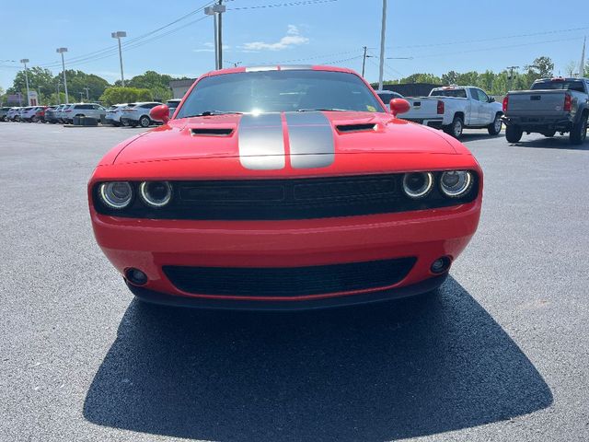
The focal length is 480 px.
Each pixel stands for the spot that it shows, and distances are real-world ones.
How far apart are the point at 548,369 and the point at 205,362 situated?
163cm

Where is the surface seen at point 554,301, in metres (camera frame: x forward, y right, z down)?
(3.00, 1.62, 0.50)

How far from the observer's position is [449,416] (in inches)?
76.5

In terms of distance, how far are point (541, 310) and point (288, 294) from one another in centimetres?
169

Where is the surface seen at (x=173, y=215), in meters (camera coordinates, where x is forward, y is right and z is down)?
(2.14, -0.54, -0.03)

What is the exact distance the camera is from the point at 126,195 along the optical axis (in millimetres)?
2215

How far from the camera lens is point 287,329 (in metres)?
2.68

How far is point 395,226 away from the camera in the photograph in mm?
2098

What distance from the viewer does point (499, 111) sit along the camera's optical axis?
1728cm

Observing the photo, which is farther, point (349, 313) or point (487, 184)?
point (487, 184)

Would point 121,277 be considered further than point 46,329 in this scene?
Yes

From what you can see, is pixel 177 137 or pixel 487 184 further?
pixel 487 184

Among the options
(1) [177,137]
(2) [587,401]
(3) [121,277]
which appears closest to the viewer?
(2) [587,401]

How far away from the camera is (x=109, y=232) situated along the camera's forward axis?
2172 millimetres

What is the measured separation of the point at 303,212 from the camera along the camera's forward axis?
82.0 inches

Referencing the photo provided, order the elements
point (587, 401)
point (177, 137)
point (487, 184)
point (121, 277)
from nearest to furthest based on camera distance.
point (587, 401) → point (177, 137) → point (121, 277) → point (487, 184)

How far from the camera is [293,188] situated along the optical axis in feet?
6.76

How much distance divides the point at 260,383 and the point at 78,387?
0.82 metres

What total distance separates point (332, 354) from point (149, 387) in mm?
885

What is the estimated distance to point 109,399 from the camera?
2086 millimetres

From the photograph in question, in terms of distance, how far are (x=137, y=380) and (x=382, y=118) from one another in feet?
6.83

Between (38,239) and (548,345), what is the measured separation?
13.8 feet

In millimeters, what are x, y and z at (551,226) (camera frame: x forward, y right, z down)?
(4758, 2544, 59)
